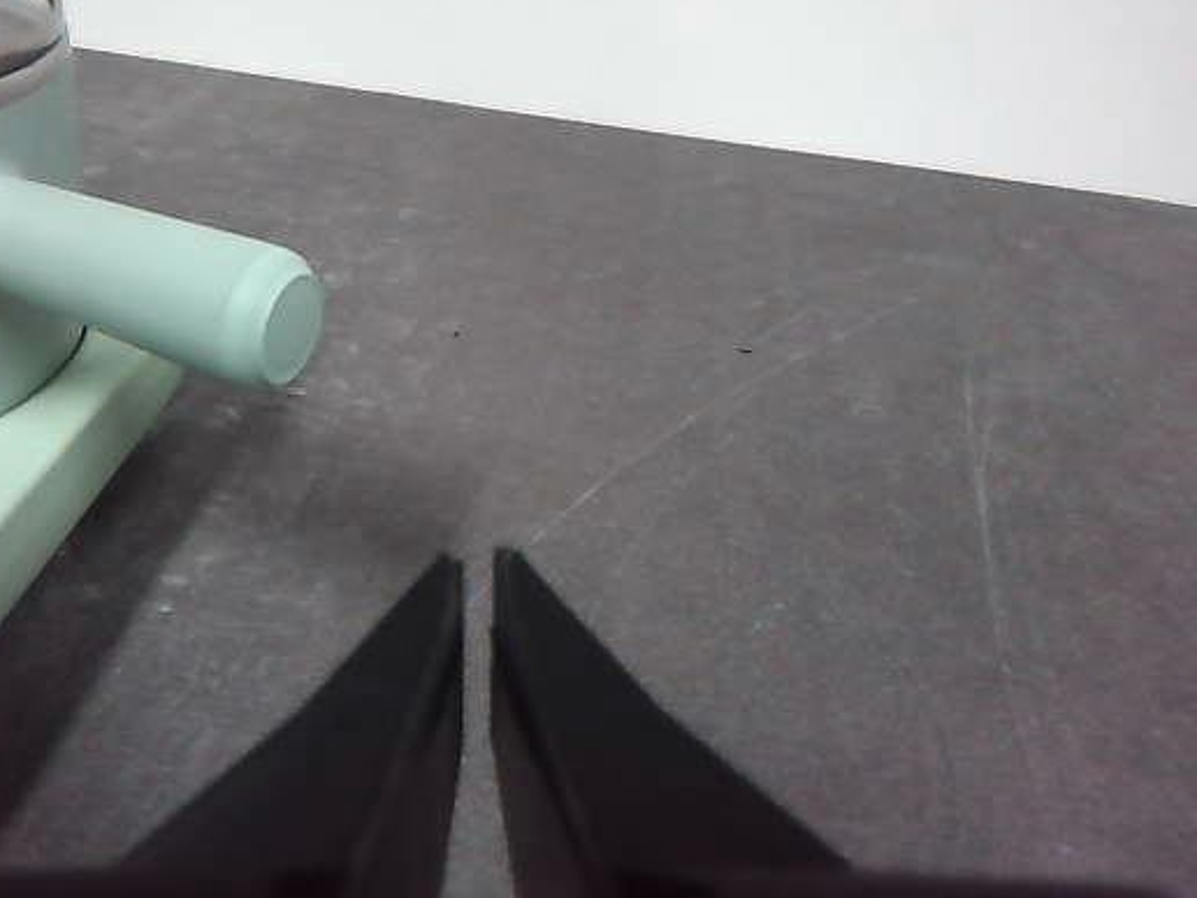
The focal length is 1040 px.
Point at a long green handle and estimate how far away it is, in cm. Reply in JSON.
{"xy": [133, 277], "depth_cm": 22.3}
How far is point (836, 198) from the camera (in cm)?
64.5
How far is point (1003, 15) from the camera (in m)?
0.646
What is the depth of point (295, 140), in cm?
63.3
